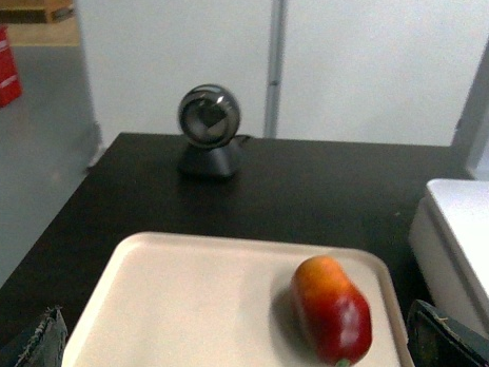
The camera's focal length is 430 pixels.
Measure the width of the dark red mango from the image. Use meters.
Best guess: 0.060m.
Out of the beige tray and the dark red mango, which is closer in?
The dark red mango.
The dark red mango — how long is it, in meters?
I'd say 0.106m.
